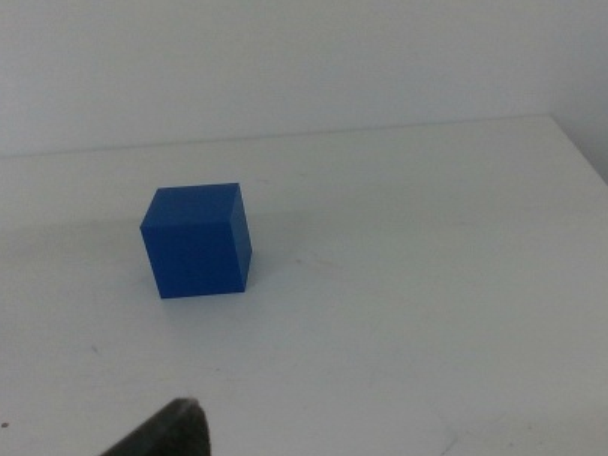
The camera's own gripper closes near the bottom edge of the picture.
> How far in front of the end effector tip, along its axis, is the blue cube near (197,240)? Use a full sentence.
The axial distance from the jaws to the blue cube near (197,240) is 10.7 inches.
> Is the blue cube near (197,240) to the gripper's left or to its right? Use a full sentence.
To line up with the blue cube near (197,240), the gripper must shift left.
